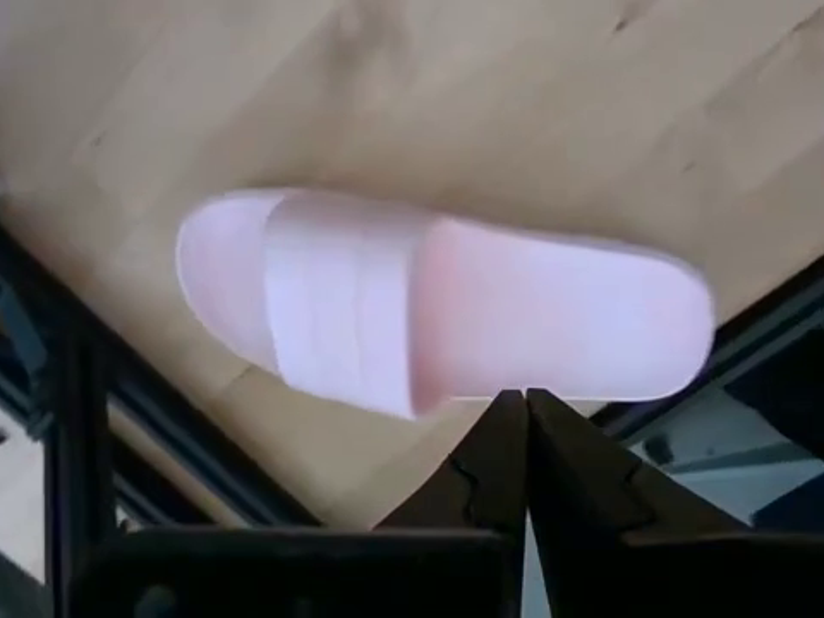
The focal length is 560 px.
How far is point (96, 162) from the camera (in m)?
0.275
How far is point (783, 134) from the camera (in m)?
0.251
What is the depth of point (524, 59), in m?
0.247
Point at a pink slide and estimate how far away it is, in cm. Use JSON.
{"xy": [409, 308], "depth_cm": 23.3}
